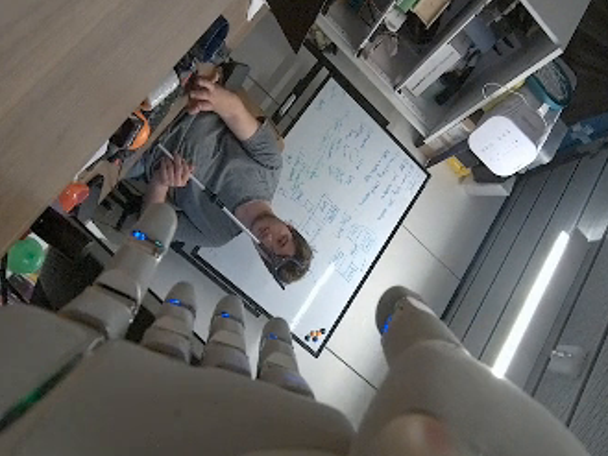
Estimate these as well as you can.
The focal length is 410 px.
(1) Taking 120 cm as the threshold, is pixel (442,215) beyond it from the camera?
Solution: Yes
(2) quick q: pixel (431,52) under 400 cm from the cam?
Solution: Yes
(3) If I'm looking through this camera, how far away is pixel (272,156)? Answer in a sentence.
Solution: In camera coordinates, pixel (272,156) has a depth of 155 cm.
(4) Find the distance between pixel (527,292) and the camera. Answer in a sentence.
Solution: The camera is separated from pixel (527,292) by 208 cm.
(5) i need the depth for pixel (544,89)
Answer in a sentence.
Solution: The picture puts pixel (544,89) at a depth of 208 cm.
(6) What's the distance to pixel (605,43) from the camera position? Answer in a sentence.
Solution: From the lens, pixel (605,43) is about 198 cm away.
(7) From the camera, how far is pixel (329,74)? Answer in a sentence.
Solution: The camera is separated from pixel (329,74) by 221 cm.
